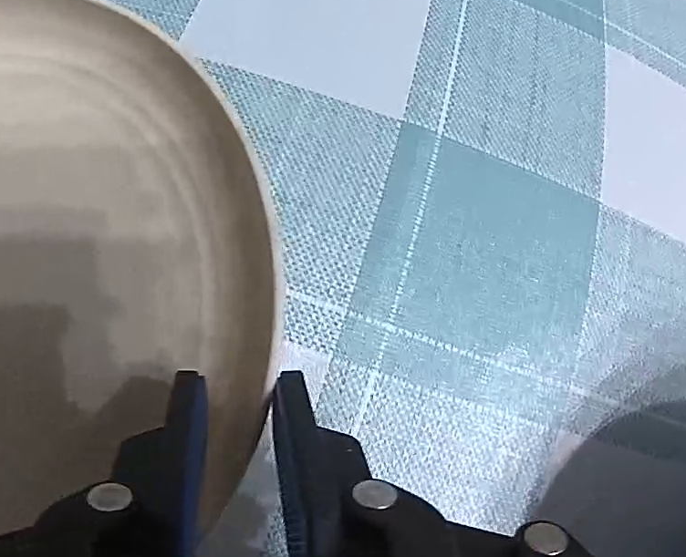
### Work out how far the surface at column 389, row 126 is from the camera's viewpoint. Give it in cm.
17.8 centimetres

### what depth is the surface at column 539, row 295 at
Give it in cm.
17.3 centimetres

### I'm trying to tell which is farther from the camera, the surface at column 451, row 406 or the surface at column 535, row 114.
the surface at column 535, row 114

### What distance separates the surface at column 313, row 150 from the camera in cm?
17.2 centimetres

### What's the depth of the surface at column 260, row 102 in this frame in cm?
17.3 centimetres

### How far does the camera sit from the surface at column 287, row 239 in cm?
16.4 centimetres

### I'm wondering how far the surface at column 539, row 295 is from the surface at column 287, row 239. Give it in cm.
8.3 centimetres

